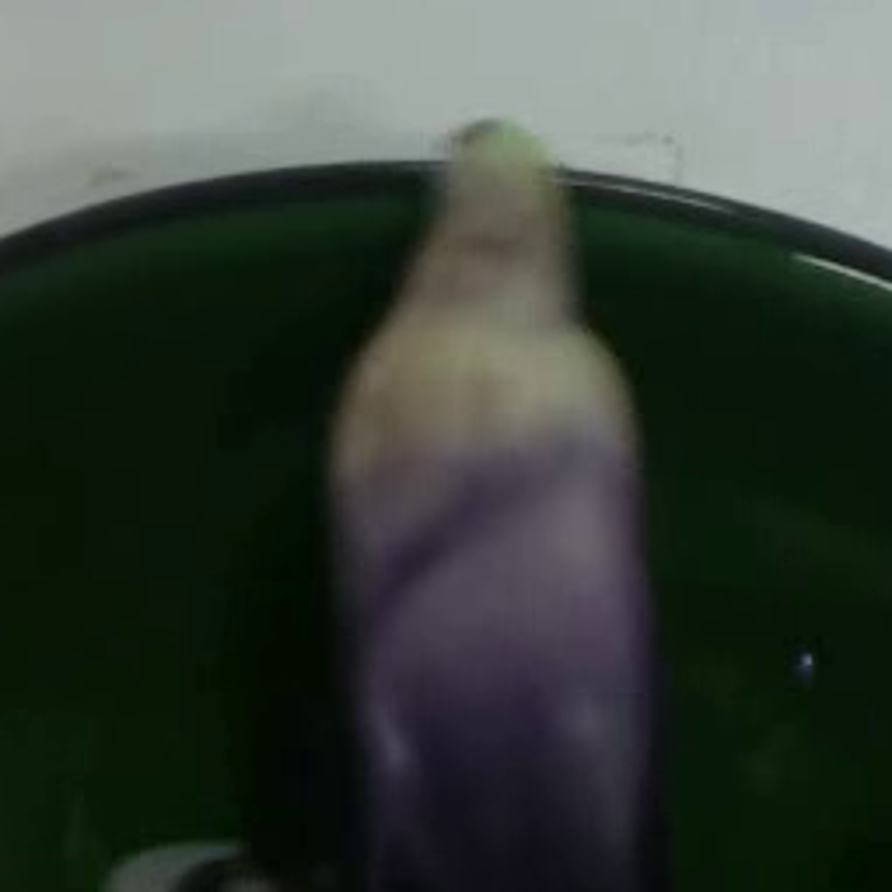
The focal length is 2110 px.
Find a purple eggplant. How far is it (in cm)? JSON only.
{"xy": [484, 446], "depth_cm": 18.2}
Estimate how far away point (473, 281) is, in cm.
18.9
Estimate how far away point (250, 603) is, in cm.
21.6
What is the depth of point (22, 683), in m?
0.213
